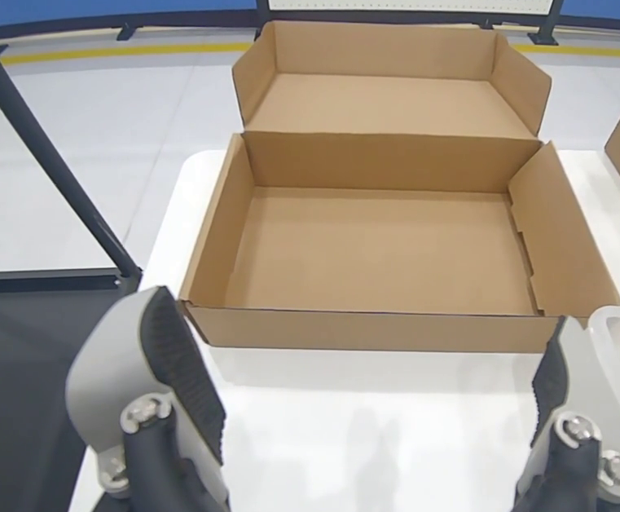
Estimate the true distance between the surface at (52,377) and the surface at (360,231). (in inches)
17.8

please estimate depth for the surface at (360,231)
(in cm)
41.2

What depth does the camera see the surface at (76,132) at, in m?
1.690

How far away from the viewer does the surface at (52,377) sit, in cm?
52.1

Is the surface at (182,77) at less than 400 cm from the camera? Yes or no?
Yes.

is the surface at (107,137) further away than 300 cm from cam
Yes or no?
No.

